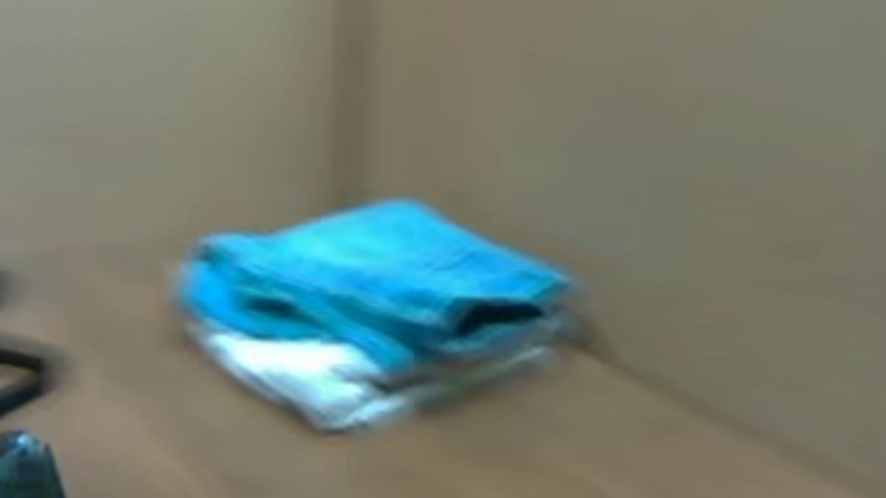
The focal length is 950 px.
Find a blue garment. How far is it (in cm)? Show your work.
Pixel: (380, 278)
Edge pixels: (214, 237), (549, 326)
Size in the image = sqrt((549 - 214)^2 + (326 - 237)^2) = 347 px
Physical size ≈ 30.3 cm
Distance = focal length * physical size / size in the image = 950 * 30.3 / 347 = 83.0 cm
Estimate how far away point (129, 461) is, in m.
0.623
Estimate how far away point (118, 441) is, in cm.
64.5
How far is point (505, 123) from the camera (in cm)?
93.0
